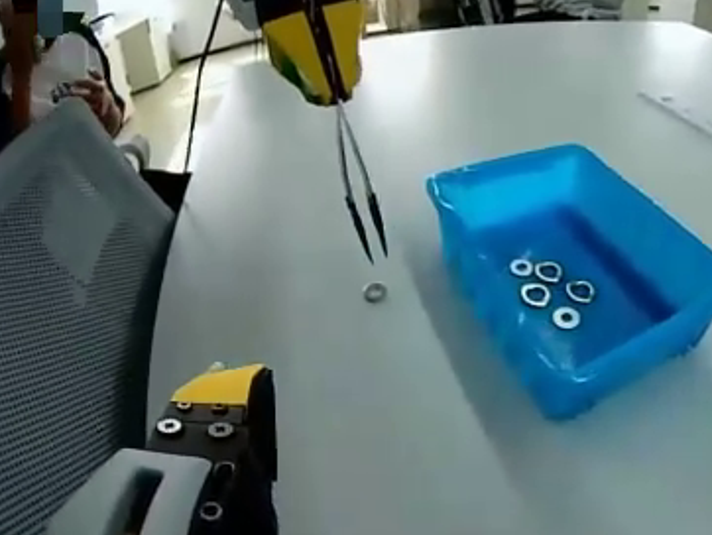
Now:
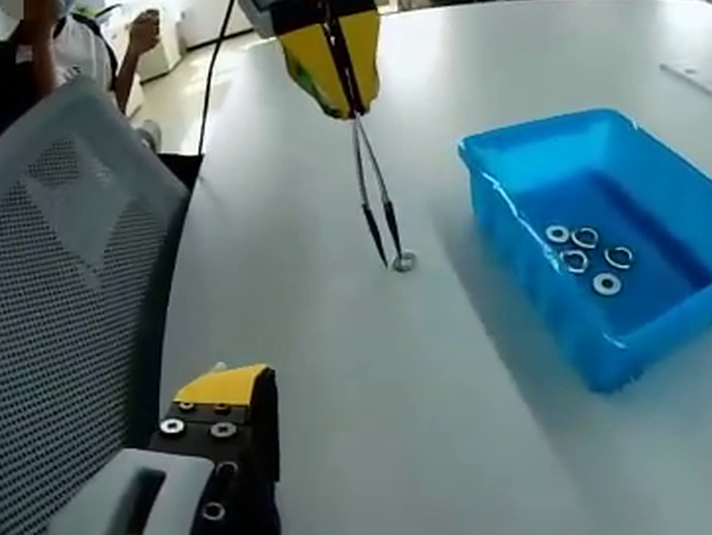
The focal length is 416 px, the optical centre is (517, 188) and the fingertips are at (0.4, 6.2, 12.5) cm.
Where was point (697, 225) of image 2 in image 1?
[658, 261]
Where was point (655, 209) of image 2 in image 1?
[620, 244]
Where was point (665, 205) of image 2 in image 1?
[629, 240]
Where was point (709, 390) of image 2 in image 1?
[667, 418]
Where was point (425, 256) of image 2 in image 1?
[395, 288]
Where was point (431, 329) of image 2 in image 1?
[398, 357]
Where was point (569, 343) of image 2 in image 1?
[526, 375]
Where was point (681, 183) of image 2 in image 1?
[644, 221]
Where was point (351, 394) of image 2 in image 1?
[324, 415]
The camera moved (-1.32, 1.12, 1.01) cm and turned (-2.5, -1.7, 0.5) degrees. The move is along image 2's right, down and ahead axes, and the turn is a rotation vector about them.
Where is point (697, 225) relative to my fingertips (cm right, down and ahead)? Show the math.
Match in image 1: (658, 261)
Lens distortion: too large to triangulate
Estimated depth ≈ 23.8 cm
Right of the camera ≈ 11.0 cm
Down from the camera ≈ 2.2 cm
Offset = (right, down, depth) - fingertips = (11.0, 2.2, 23.8) - (0.4, 6.2, 12.5) = (10.6, -4.0, 11.3) cm
Between the fingers? no
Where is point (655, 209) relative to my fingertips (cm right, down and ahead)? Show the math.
Match in image 1: (620, 244)
Lens distortion: too large to triangulate
Estimated depth ≈ 26.9 cm
Right of the camera ≈ 9.3 cm
Down from the camera ≈ 1.4 cm
Offset = (right, down, depth) - fingertips = (9.3, 1.4, 26.9) - (0.4, 6.2, 12.5) = (8.9, -4.8, 14.4) cm
Between the fingers? no
